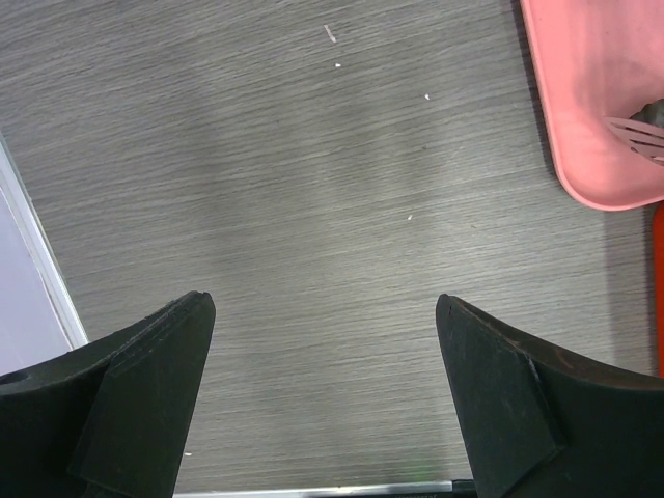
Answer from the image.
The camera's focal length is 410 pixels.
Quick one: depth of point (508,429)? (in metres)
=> 0.091 m.
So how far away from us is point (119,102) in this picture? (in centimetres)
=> 26.5 cm, roughly.
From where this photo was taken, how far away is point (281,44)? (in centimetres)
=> The camera is 24.0 cm from point (281,44).
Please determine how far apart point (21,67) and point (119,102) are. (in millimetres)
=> Around 72 mm, point to point.
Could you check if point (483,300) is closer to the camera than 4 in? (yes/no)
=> No
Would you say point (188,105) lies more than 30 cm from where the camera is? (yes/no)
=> No
